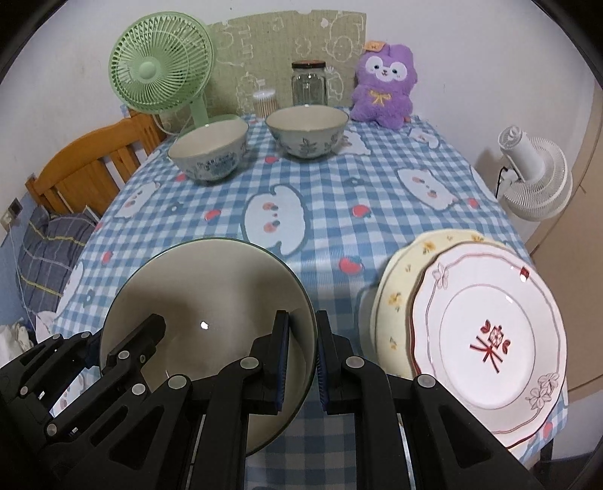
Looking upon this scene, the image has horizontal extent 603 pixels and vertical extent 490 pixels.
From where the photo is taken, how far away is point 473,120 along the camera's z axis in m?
0.457

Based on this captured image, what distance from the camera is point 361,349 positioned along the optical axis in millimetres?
175

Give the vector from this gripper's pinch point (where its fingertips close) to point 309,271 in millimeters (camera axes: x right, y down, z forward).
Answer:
(9, -25, 94)

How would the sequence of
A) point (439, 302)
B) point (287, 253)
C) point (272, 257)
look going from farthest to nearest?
point (287, 253) → point (439, 302) → point (272, 257)

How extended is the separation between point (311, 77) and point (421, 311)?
0.465m

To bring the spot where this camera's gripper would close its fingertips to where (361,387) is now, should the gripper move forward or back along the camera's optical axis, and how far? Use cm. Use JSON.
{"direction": "back", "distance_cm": 6.5}

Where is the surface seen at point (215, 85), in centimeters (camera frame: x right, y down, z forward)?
(-21.2, -43.9, 43.7)

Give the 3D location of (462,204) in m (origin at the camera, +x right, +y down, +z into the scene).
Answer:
(0.237, -0.079, 0.271)

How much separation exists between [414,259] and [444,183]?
218 mm

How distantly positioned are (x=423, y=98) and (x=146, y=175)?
701 millimetres

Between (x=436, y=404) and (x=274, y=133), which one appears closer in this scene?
(x=436, y=404)

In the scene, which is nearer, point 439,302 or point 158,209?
point 439,302

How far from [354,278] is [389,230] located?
7.8cm

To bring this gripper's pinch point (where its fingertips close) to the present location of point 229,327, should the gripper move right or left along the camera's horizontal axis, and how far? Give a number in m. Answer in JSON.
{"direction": "left", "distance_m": 0.051}

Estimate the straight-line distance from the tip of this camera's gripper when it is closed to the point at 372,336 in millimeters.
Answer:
53

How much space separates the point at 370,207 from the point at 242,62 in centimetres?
48.0

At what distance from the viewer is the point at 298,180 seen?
1.021 feet

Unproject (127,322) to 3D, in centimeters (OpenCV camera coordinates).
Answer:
(-11.1, 4.1, 11.6)

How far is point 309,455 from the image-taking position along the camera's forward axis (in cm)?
12.7

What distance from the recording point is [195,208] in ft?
0.970

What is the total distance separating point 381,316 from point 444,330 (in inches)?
2.32

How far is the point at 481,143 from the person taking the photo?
0.512 metres

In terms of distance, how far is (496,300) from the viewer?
155mm

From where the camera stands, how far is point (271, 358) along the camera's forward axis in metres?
0.080

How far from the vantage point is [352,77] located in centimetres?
42.8

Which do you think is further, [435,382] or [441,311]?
[441,311]

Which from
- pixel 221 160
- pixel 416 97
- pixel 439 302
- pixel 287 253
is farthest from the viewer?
pixel 416 97
